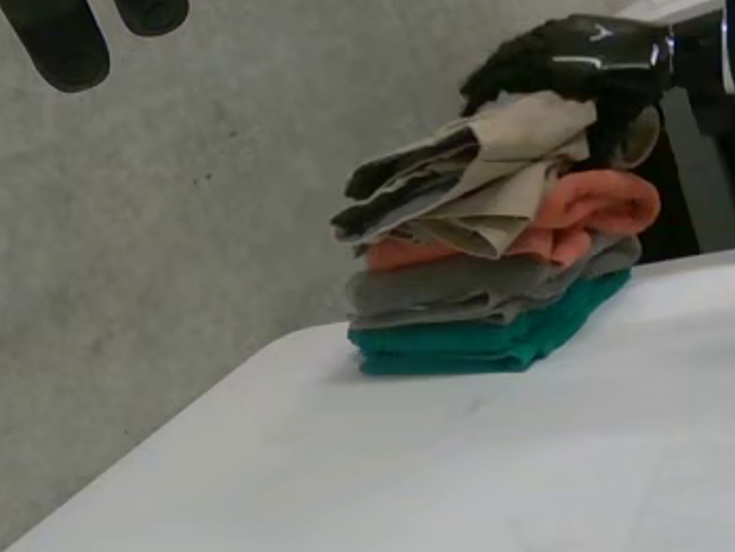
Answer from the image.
Operator: What's the z-distance of the beige cloth near (460, 182) from the camera? I need it in centimeters. Just the number.
Robot: 57.8
Operator: What's the z-distance of the spot at pixel (552, 116) from the camera? I need it in centimeters. Just the number.
Robot: 59.1
Operator: What's the z-distance of the spot at pixel (239, 74) from the camera? I need it in centimeters. Just the number.
Robot: 104.2
Operator: What's the z-distance of the spot at pixel (207, 407) from the camera? I need it in centimeters. Just the number.
Robot: 86.4
Operator: What's the z-distance of the spot at pixel (554, 180) from the camera? I need it in centimeters. Just the number.
Robot: 60.4
Operator: What's the z-distance of the spot at pixel (287, 283) from the camera? I need it in centimeters. Just the number.
Robot: 105.2
Operator: How far into the scene is the spot at pixel (363, 371), counting from the camera? I need it in centimeters. Just the number.
Robot: 76.4
